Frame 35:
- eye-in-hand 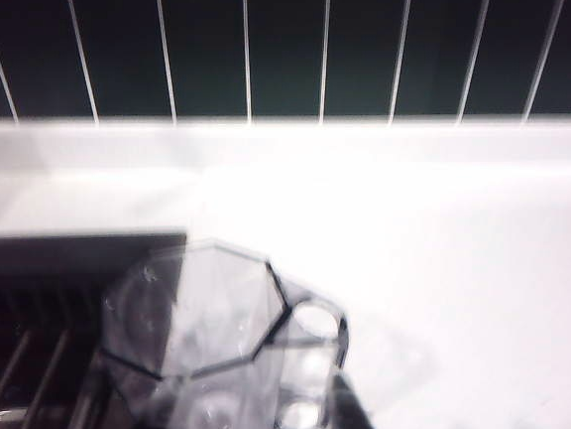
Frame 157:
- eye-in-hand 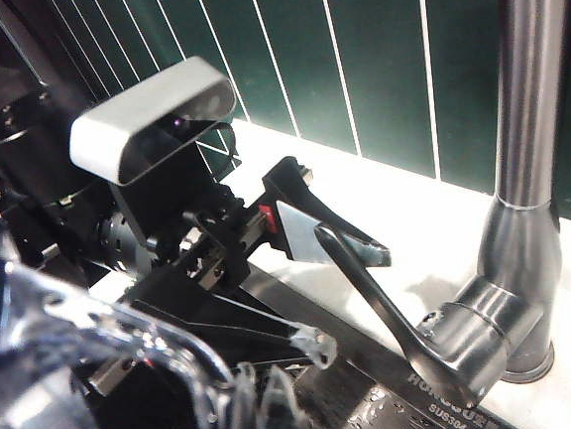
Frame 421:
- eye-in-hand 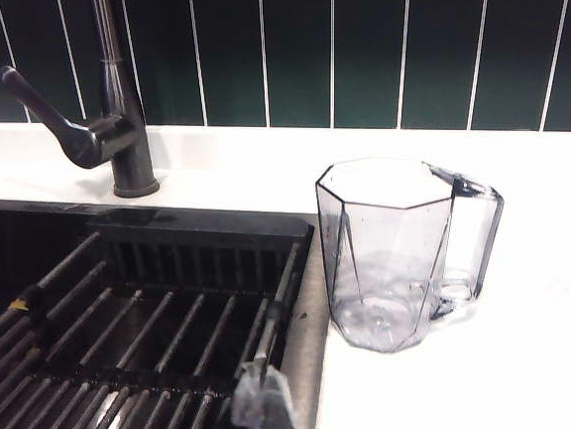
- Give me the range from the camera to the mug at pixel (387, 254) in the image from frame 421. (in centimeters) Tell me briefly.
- About 23.8 centimeters.
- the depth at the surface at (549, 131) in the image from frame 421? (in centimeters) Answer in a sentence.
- The surface at (549, 131) in the image from frame 421 sits about 49.0 centimeters away.
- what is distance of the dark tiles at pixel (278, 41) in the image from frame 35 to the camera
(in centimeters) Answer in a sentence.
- The camera is 43.8 centimeters from the dark tiles at pixel (278, 41) in the image from frame 35.
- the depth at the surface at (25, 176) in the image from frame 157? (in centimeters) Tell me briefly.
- Estimated at 23.6 centimeters.
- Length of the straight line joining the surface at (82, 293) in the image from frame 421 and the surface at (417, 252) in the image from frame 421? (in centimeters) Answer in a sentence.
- I get 31.0 centimeters.
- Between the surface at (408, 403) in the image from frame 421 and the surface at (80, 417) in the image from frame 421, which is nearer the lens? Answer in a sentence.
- That would be the surface at (408, 403) in the image from frame 421.
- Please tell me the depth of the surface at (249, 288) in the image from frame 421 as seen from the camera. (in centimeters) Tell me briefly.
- Roughly 43.6 centimeters.
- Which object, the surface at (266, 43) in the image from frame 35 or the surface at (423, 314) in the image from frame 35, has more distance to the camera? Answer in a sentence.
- It would be the surface at (266, 43) in the image from frame 35.
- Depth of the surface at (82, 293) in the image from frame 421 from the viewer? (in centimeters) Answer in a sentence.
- It's 41.3 centimeters away.
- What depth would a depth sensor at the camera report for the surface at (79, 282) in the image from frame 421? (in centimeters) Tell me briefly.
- Close to 40.9 centimeters.
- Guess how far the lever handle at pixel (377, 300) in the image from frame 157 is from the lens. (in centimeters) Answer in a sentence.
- The camera is 21.9 centimeters from the lever handle at pixel (377, 300) in the image from frame 157.
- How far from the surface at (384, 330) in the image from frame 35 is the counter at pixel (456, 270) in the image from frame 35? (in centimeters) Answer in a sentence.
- It comes to 9.5 centimeters.
